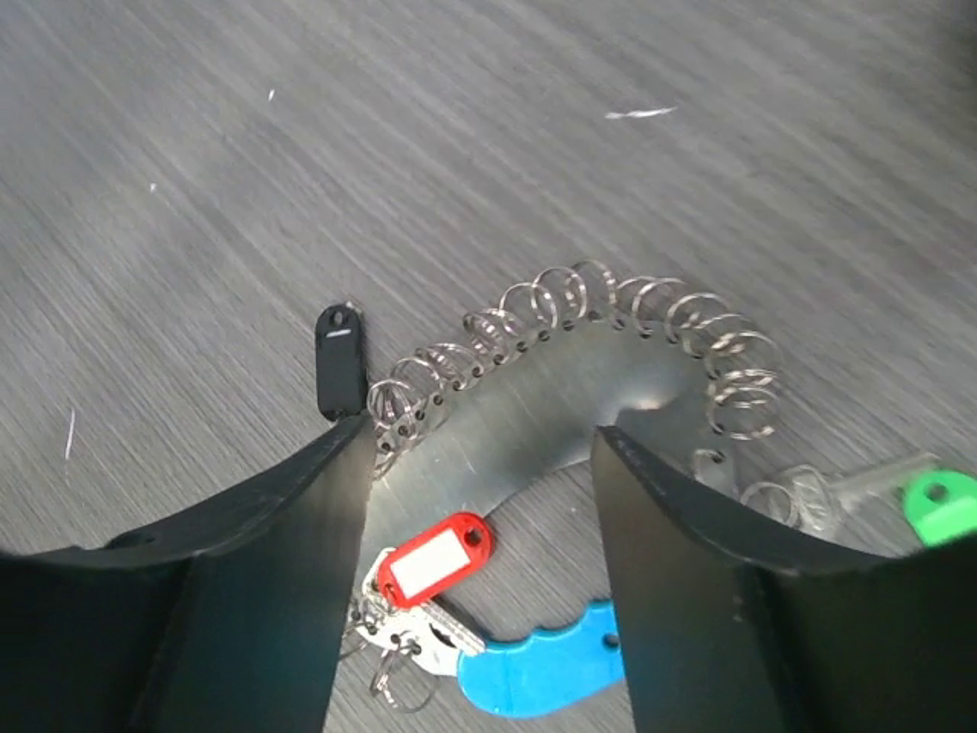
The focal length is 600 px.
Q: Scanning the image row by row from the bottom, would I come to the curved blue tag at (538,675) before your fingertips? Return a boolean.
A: True
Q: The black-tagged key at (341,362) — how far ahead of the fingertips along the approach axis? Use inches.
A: 2.8 inches
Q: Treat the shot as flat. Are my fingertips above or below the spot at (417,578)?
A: Above
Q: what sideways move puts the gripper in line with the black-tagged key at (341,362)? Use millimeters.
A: Left: 57 millimeters
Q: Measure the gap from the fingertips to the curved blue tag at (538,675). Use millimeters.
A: 114 millimeters
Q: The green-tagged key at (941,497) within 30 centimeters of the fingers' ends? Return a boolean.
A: True
